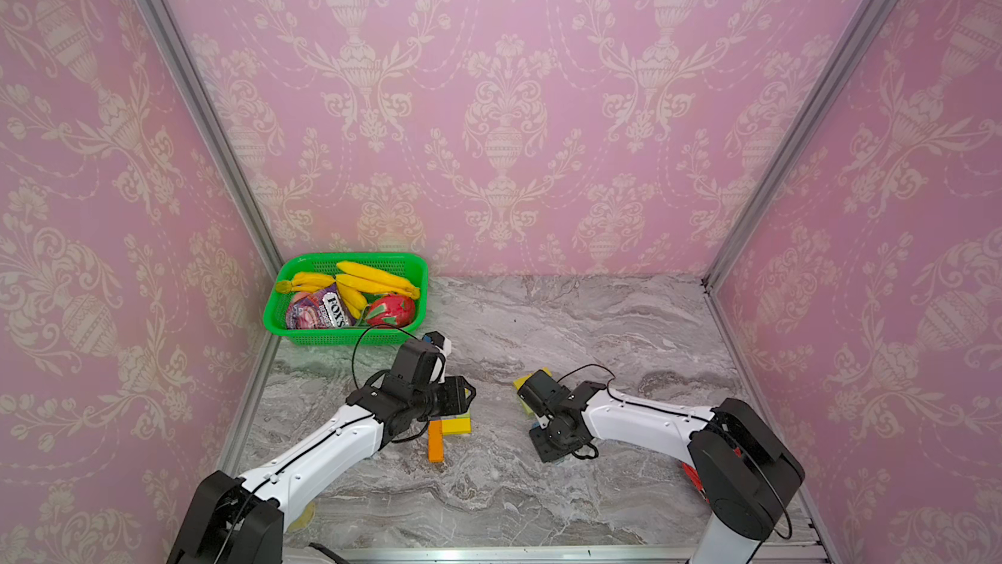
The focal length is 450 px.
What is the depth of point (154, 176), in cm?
77.0
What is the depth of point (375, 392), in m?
0.638
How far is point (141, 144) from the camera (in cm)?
73.9
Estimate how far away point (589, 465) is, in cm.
90.4
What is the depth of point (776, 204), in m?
1.022
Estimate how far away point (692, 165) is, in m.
0.991
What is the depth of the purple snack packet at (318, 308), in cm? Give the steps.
True size ≈ 13.9 cm
Edges: (288, 312), (348, 304)
Size in pixels = √((348 - 288)² + (312 - 304)²) = 61 px
Distance from the camera = focal length × true size / size in pixels = 450 × 13.9 / 61 = 102.5 cm
